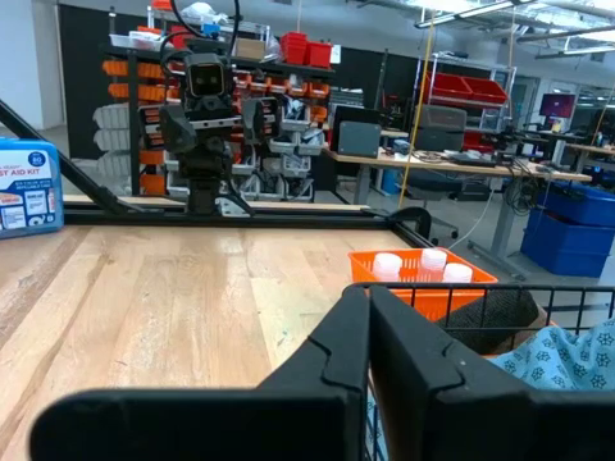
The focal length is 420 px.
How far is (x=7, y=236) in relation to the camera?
57.5 cm

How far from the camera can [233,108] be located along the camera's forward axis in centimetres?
57.4

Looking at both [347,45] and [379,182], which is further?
[347,45]

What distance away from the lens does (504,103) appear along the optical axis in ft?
15.15

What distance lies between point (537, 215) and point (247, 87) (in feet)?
7.64

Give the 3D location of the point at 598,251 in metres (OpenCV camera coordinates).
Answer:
(2.081, 0.151, 2.849)

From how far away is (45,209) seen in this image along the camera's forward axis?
59.6 centimetres

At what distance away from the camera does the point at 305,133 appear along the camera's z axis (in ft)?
7.43

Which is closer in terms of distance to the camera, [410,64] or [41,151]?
[41,151]

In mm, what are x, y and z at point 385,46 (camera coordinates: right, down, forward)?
(935, -2202, 4949)

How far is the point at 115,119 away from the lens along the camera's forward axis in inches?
104.88

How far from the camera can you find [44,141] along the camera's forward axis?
0.60 metres

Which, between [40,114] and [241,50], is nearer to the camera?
[241,50]

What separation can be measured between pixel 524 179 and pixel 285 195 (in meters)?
1.62

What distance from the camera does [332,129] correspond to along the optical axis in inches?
90.66

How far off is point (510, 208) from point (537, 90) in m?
2.96

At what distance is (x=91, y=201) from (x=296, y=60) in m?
1.74
